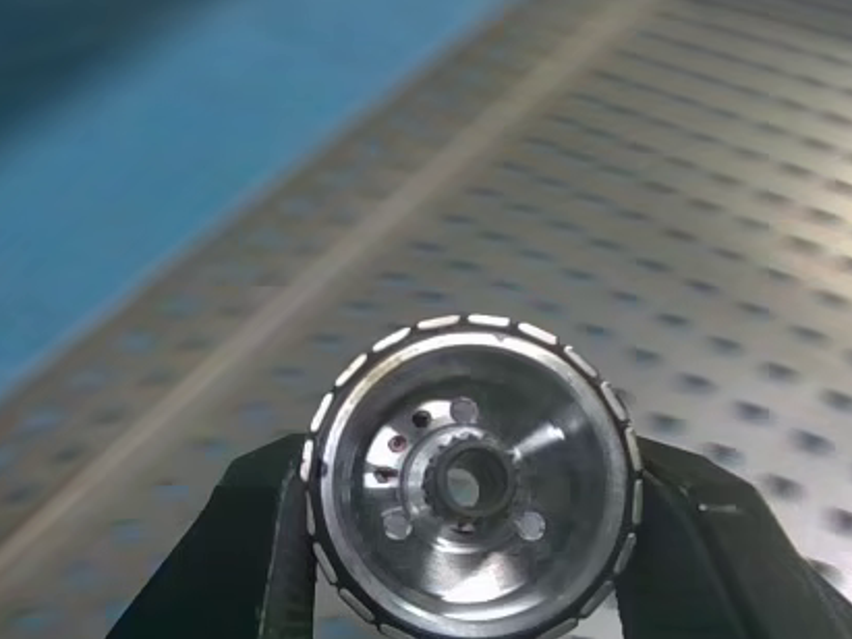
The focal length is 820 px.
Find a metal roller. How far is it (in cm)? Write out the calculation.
Position in the image: (469, 459)
Edges: (307, 486), (639, 486)
Span in pixels = 639 - 307 = 332 px
Actual span: about 3.7 cm
Depth = focal length * actual span / span in pixels = 820 * 3.7 / 332 = 9.1 cm
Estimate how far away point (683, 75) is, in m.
0.28
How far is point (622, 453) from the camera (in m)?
0.09
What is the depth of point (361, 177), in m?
0.26
